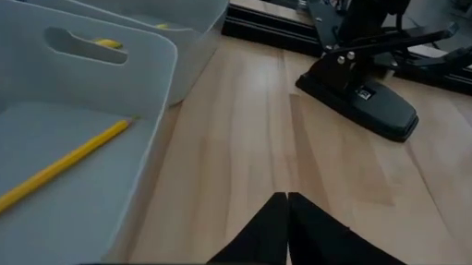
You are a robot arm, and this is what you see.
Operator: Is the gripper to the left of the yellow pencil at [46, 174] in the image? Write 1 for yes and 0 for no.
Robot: 0
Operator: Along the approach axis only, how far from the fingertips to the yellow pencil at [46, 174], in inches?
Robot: Close to 3 in.
